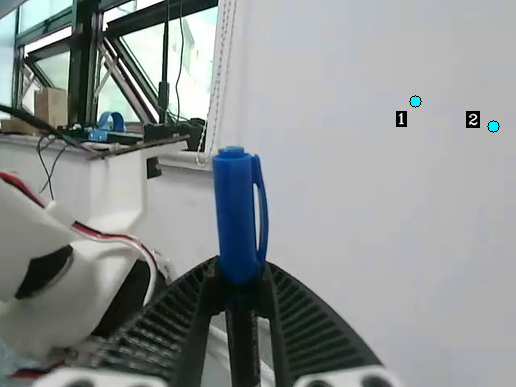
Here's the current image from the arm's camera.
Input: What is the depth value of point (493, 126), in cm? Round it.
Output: About 39 centimeters
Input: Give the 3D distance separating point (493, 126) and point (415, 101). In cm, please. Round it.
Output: About 9 centimeters
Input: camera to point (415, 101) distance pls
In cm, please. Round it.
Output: About 44 centimeters
